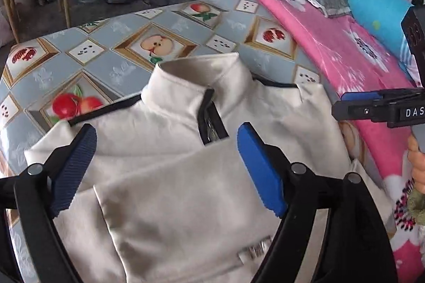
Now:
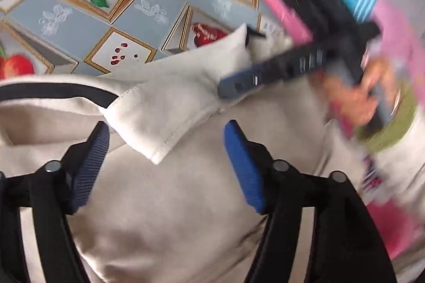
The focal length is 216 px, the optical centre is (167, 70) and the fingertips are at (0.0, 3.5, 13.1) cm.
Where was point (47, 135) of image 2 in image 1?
[107, 150]
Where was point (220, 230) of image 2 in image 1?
[231, 234]
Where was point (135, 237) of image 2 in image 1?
[153, 228]
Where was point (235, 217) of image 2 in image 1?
[248, 226]
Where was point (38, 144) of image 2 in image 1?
[99, 154]
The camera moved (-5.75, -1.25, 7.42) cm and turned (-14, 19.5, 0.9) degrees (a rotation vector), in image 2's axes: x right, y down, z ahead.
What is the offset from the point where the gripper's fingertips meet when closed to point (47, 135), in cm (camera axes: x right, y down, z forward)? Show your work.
Same point in image 1: (107, 150)
Lens distortion: significant, but it mostly cancels in the depth
Without the rotation = (107, 150) rotated by (14, -19.5, -0.9) degrees = (24, 103)
Parallax in y = 103 - 135 = -32 px
Pixels from centre = 103 - 70 = 33 px
Depth = (focal length * move down - pixels from centre * move ahead) / parallax = (216 * (-1.25) - 33 * 7.42) / (-32) = (-270 - 244.86) / (-32) = -514.86 / (-32) = 16.1 cm
Right of the camera ≈ -10.5 cm
Down from the camera ≈ 5.7 cm
From the fingertips = (right, down, depth) - fingertips = (-10.5, 5.7, 16.1) - (0.0, 3.5, 13.1) = (-10.5, 2.2, 3.0) cm
Between the fingers? no
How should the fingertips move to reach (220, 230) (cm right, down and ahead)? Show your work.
Same point in image 1: (231, 234)
Lens distortion: too large to triangulate
Estimated depth ≈ 16.3 cm
Right of the camera ≈ 5.1 cm
Down from the camera ≈ 15.6 cm
From the fingertips = (right, down, depth) - fingertips = (5.1, 15.6, 16.3) - (0.0, 3.5, 13.1) = (5.1, 12.1, 3.2) cm
Between the fingers? no
